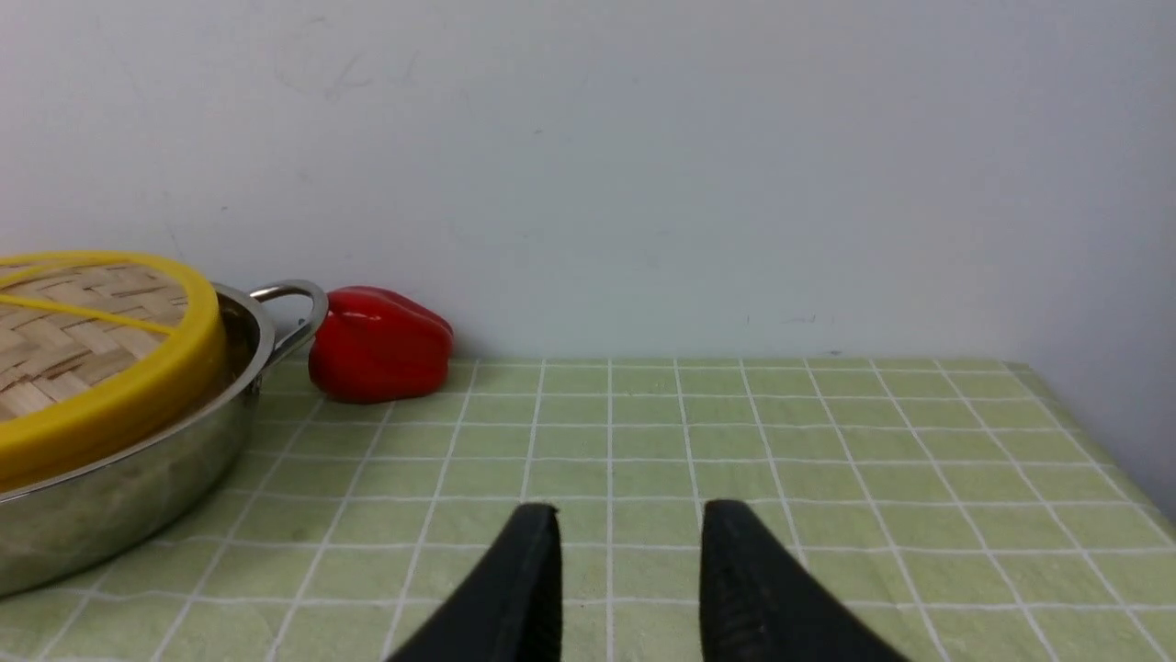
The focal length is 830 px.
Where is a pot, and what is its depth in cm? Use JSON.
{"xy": [84, 513], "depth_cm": 37.0}
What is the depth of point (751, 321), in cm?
60.8
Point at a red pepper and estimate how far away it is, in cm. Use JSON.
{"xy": [381, 350], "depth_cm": 53.3}
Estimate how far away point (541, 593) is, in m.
0.094
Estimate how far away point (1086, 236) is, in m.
0.577
